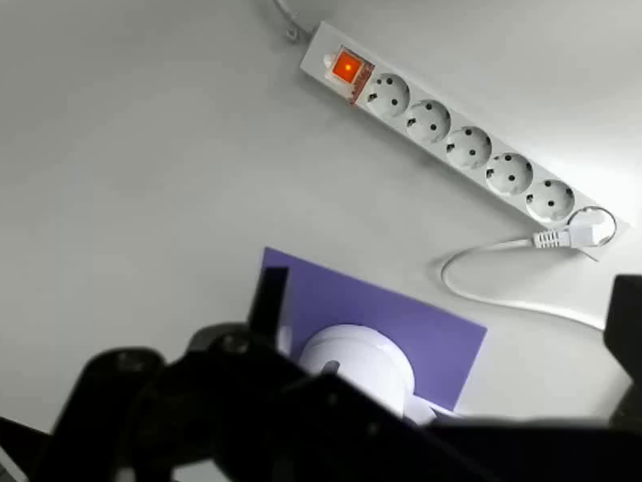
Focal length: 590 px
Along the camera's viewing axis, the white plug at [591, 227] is 495 millimetres out.
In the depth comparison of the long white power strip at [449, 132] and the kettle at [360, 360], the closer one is the long white power strip.
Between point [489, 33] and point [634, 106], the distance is 139 millimetres.
